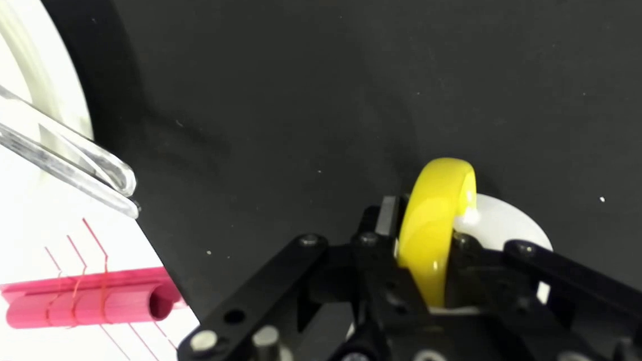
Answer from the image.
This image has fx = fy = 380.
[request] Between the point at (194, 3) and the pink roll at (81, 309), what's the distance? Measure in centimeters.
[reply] approx. 24.7 cm
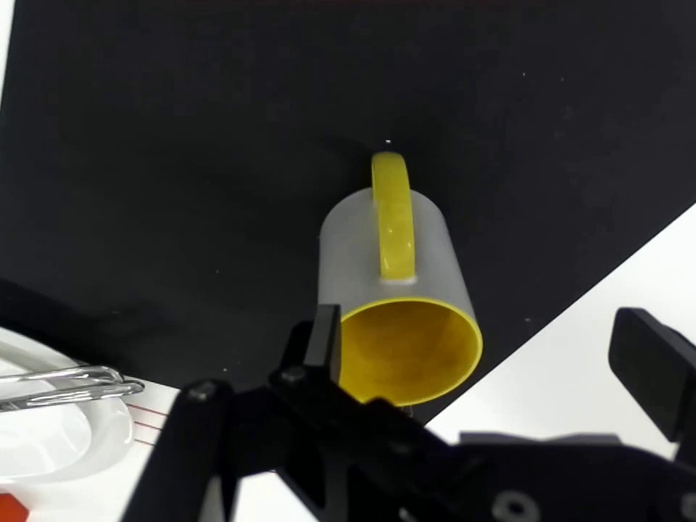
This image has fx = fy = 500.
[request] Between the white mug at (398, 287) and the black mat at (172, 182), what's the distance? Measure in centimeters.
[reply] approx. 15.0 cm
